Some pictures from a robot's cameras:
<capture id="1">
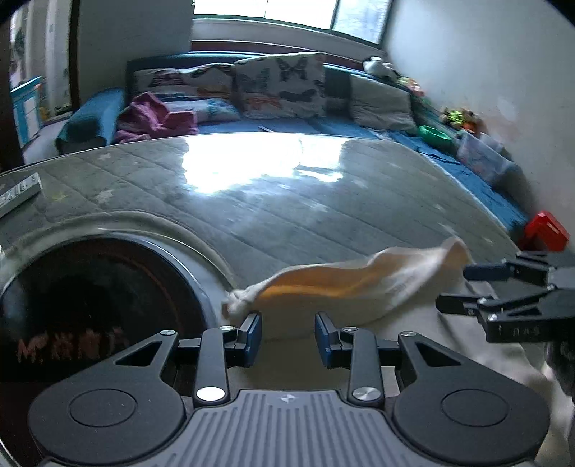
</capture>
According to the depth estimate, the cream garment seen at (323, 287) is 19.2 centimetres from the camera.
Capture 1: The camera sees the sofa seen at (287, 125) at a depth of 143.1 centimetres.
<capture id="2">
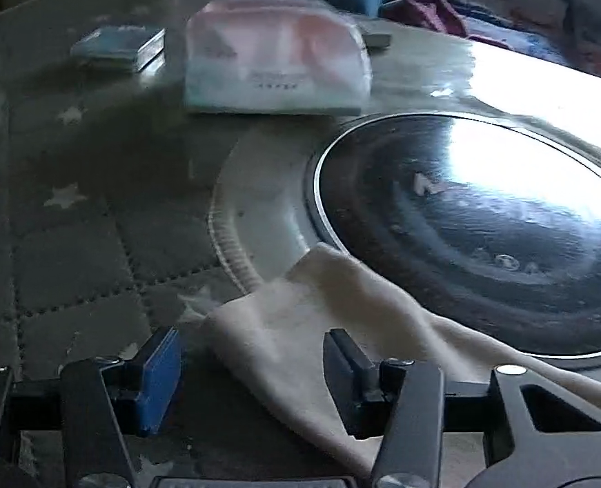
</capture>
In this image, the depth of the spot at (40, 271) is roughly 22.2 centimetres.
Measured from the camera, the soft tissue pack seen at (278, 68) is 32.5 centimetres away.
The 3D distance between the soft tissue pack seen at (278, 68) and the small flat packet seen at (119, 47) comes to 16.6 centimetres.
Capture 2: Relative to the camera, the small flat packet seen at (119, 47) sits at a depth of 39.9 centimetres.
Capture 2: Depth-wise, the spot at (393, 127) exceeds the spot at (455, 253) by 9.8 centimetres.
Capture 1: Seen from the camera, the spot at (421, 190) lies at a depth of 40.1 centimetres.
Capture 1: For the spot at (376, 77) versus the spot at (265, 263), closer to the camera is the spot at (265, 263).
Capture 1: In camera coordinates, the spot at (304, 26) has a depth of 191.2 centimetres.
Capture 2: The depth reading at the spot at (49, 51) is 43.1 centimetres.
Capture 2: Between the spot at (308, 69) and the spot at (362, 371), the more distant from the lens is the spot at (308, 69).
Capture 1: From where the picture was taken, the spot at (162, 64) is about 119.4 centimetres away.
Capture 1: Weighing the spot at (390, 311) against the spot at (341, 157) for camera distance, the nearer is the spot at (390, 311).
